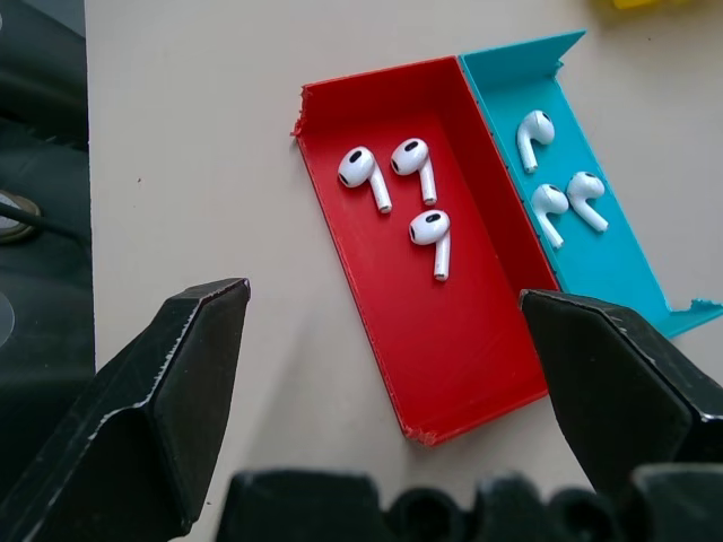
more remote of the surface at <364, 36> and the surface at <329, 258> - The surface at <364, 36>
more remote of the surface at <173, 46> and the surface at <50, 63> - The surface at <50, 63>
depth of the surface at <312, 260> - 7.7 inches
the surface at <329, 258> → the surface at <50, 63> length - 14.5 inches
depth to the surface at <237, 19> - 8.8 inches
